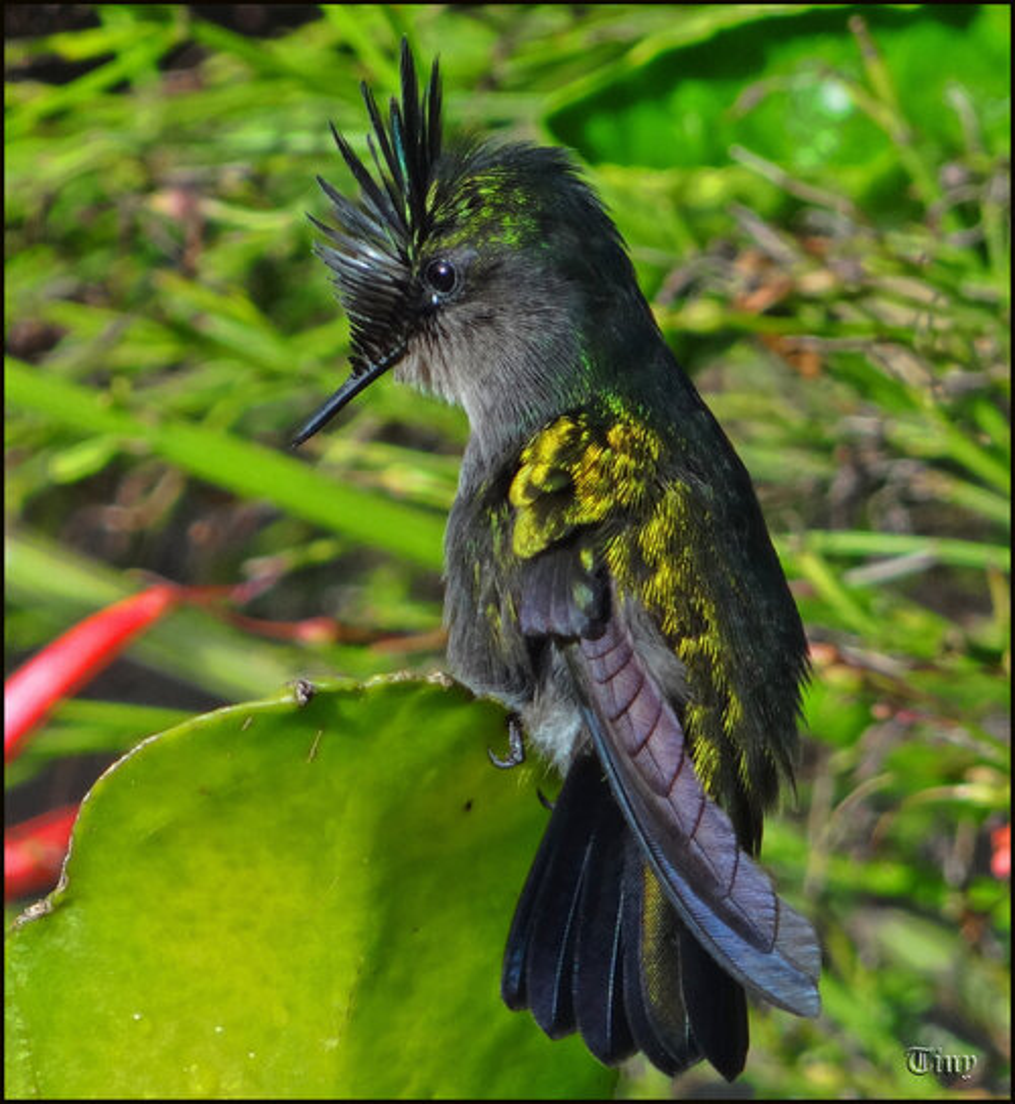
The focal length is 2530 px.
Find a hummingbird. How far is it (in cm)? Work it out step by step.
Location: (587, 587)
Endpoints: (409, 51), (733, 1074)
Size in pixels = sqrt((733 - 409)**2 + (1074 - 51)**2) = 1073 px
Physical size ~ 8.3 cm
Depth = focal length * physical size / size in pixels = 2530 * 8.3 / 1073 = 19.6 cm
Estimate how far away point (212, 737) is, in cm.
15.1
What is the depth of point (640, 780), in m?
0.176
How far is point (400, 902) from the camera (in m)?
0.162
